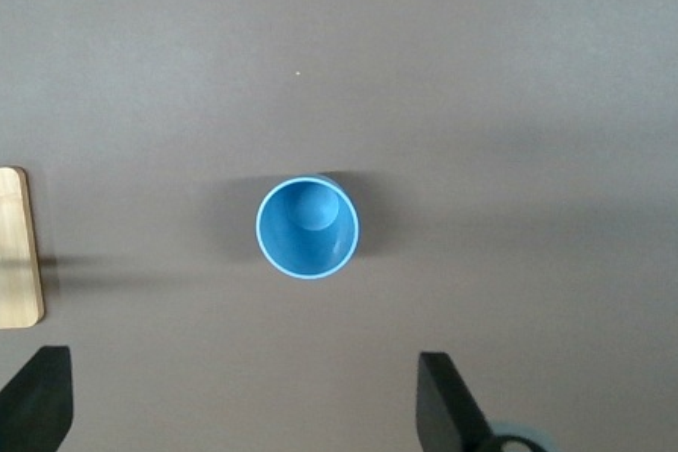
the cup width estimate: 84 millimeters.
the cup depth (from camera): 554 millimeters.
